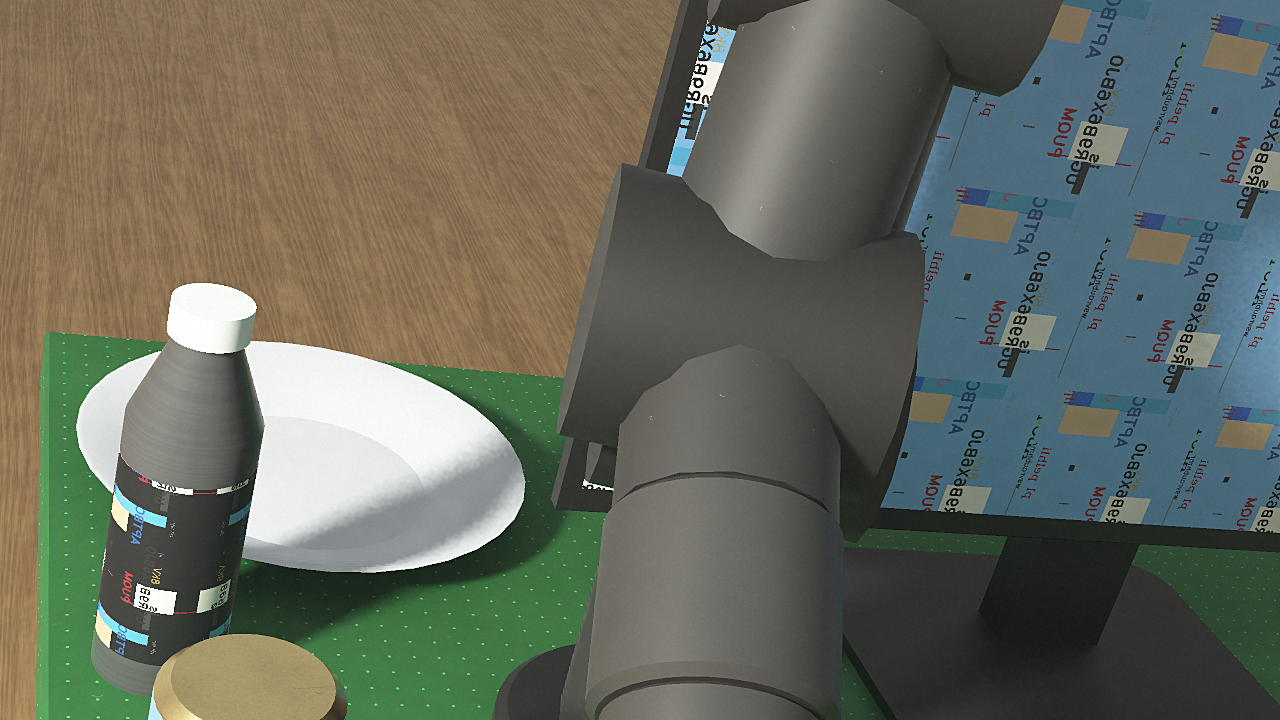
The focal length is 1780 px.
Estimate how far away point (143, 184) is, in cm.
293.5
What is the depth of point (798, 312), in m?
0.520
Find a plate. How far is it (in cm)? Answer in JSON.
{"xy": [347, 462], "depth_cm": 86.7}
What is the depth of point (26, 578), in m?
1.913
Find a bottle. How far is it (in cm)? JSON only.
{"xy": [180, 491], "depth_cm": 64.3}
